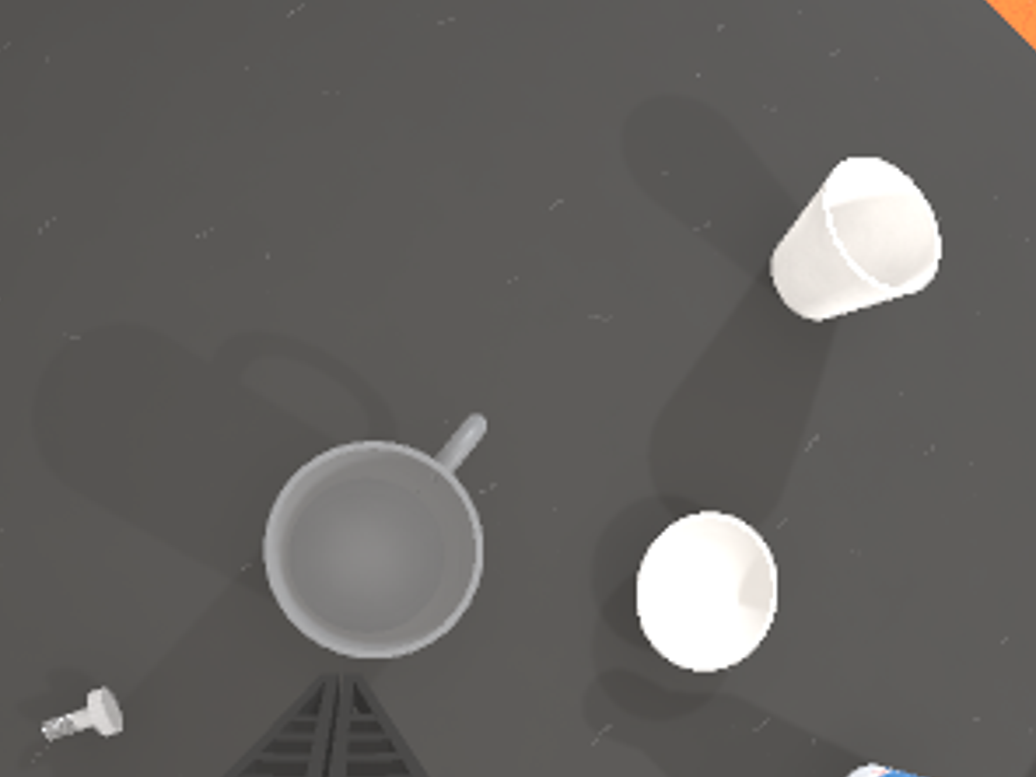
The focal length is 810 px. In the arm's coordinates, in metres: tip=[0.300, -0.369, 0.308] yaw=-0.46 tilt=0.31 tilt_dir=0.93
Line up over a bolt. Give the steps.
Bolt: pixel (82, 719)
Where the gripper would land: (342, 617)
Offset right in the image ≈ -0.133 m
Offset up in the image ≈ -0.054 m
Image right, in the arm's axes = (cos(yaw), sin(yaw)) = (cos(-0.46), sin(-0.46)) = (0.896, -0.444)
Image up, in the arm's axes = (-sin(yaw), cos(yaw)) = (0.444, 0.896)
Move = offset right × image right + offset up × image up = -0.133 × (0.896, -0.444) + (-0.054) × (0.444, 0.896) = (-0.143, 0.011) m
Target = tip + move = (0.300, -0.369) + (-0.143, 0.011) = (0.157, -0.358) m
Distance to move = √((-0.143)² + 0.011²) = 0.143 m
Lined up already (within 0.02 m)? 0.143 ≥ 0.02, so no
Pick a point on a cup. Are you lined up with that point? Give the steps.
Cup: pixel (869, 232)
Where the gripper would land: (342, 617)
Offset right in the image ≈ 0.323 m
Offset up in the image ≈ 0.204 m
Image right, in the arm's axes = (cos(yaw), sin(yaw)) = (cos(-0.46), sin(-0.46)) = (0.896, -0.444)
Image up, in the arm's axes = (-sin(yaw), cos(yaw)) = (0.444, 0.896)
Move = offset right × image right + offset up × image up = 0.323 × (0.896, -0.444) + 0.204 × (0.444, 0.896) = (0.380, 0.039) m
Target = tip + move = (0.300, -0.369) + (0.380, 0.039) = (0.680, -0.330) m
Distance to move = √(0.380² + 0.039²) = 0.382 m
Lined up (within 0.02 m)? 0.382 ≥ 0.02, so no
